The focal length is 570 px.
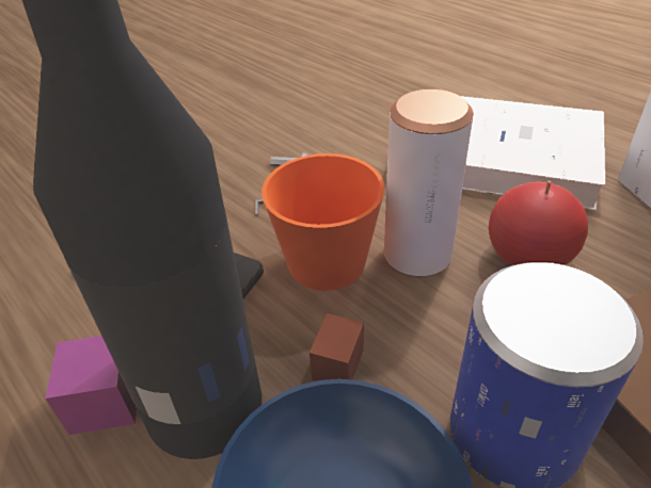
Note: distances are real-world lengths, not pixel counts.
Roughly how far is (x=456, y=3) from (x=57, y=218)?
0.790 metres

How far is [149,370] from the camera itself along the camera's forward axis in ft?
0.903

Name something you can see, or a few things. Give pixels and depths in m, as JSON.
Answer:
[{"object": "cup", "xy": [324, 202], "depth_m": 0.457}, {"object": "cube", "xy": [88, 388], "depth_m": 0.326}, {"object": "bowl", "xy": [342, 482], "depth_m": 0.319}, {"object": "can", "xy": [425, 179], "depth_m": 0.374}]

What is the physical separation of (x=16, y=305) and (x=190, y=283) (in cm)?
26.3

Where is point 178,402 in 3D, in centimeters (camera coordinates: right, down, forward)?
(-7.7, 8.3, 29.4)

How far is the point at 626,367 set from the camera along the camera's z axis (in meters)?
0.248

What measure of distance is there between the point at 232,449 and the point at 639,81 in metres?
0.609

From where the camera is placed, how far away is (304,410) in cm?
33.6

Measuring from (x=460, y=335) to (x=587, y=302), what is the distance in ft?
0.440

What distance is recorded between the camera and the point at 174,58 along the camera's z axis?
0.763 meters

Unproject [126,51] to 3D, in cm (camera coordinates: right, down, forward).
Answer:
(-7.2, -7.0, 20.2)

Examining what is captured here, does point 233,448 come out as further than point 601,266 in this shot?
No

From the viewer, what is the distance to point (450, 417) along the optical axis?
342mm

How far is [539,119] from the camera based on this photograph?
55.2cm

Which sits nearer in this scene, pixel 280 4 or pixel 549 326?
pixel 549 326

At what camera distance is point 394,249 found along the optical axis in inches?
16.91

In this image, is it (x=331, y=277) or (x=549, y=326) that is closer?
(x=549, y=326)

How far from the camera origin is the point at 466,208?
500 millimetres
